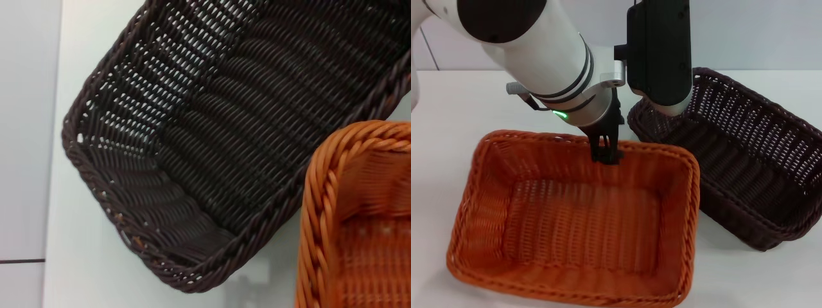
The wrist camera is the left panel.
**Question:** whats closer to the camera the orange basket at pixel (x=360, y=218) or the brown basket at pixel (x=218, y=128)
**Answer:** orange basket

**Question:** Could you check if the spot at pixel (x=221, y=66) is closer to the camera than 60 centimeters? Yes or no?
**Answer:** yes

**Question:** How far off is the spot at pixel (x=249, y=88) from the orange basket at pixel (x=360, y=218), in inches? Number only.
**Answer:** 6.8

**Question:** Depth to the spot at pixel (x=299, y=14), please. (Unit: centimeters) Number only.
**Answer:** 41.3

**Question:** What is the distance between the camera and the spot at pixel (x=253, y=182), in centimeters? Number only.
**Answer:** 39.1

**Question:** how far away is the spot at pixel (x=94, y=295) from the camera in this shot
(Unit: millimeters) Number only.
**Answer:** 416

